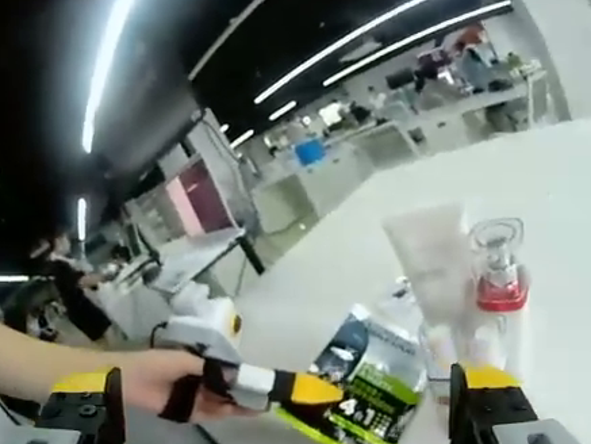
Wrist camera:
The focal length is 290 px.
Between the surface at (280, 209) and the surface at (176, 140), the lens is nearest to the surface at (176, 140).
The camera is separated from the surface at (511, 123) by 250.3 centimeters.
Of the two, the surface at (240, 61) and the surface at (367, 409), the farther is the surface at (240, 61).
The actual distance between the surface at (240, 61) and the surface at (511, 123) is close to 383.3 centimeters.
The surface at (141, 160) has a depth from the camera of 78.6 centimeters.
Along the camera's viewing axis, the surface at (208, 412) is 23.0 centimeters out.
